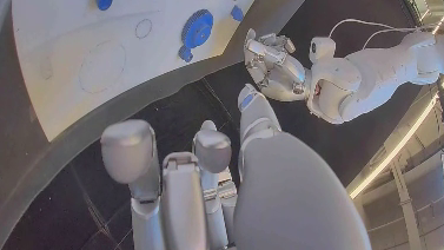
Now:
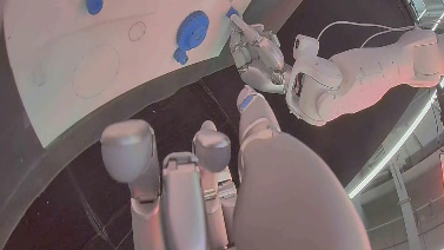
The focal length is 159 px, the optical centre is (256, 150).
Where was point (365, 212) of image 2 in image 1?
[366, 213]
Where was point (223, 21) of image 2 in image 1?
[227, 20]
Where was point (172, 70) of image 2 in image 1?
[177, 67]
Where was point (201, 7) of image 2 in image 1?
[206, 6]
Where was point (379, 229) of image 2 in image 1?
[380, 229]
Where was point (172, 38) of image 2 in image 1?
[177, 36]
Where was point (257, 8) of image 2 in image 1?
[260, 7]
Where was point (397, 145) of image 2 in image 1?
[399, 146]
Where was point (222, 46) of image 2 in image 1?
[225, 45]
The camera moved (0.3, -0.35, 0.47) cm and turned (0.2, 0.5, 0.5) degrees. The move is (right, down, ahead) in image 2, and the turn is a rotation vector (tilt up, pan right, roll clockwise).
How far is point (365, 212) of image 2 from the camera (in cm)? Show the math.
Same point in image 1: (366, 213)
Lens distortion: too large to triangulate
Depth ≈ 225.0 cm
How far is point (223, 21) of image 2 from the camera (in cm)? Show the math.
Same point in image 1: (227, 20)
Lens distortion: too large to triangulate
Depth ≈ 28.3 cm
